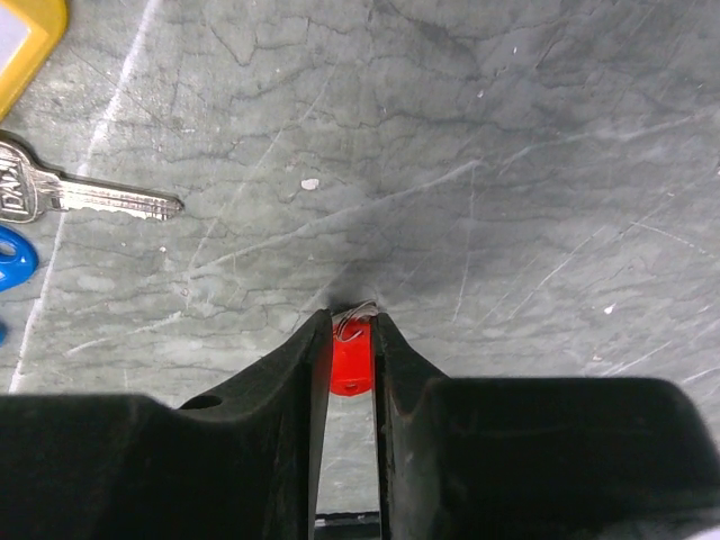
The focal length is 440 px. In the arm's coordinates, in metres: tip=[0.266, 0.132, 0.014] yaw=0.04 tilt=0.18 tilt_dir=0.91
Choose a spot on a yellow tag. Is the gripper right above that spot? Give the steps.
Yellow tag: at (34, 25)
Where the gripper would land: (357, 304)
Gap right in the picture: about -0.061 m
Gap up in the picture: about 0.092 m
Picture right, in the arm's axes = (cos(yaw), sin(yaw)) = (cos(0.04), sin(0.04)) = (0.999, 0.040)
Picture up, in the arm's axes = (-sin(yaw), cos(yaw)) = (-0.040, 0.999)
Move = gap right * picture right + gap up * picture up = -0.061 * (0.999, 0.040) + 0.092 * (-0.040, 0.999) = (-0.065, 0.089) m
New position = tip + move = (0.266, 0.132) + (-0.065, 0.089) = (0.201, 0.221) m
Distance to move = sqrt((-0.065)^2 + 0.089^2) = 0.110 m
Lined up (within 0.02 m)? 0.110 >= 0.02, so no
